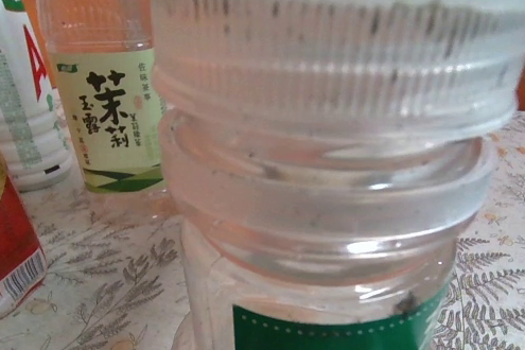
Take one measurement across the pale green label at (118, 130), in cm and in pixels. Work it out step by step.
Physical size ≈ 8.6 cm
Edges: (102, 53), (131, 191)
Size in the image = √((131 − 102)² + (191 − 53)²) = 141 px
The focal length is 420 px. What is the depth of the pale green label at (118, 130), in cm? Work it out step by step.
Distance from the camera = focal length × physical size / size in the image = 420 × 8.6 / 141 = 25.6 cm
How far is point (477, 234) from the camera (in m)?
0.302
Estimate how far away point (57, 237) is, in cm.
28.1
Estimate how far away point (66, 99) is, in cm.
24.2
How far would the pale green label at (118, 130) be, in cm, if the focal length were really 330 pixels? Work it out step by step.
Distance from the camera = focal length × physical size / size in the image = 330 × 8.6 / 141 = 20.1 cm
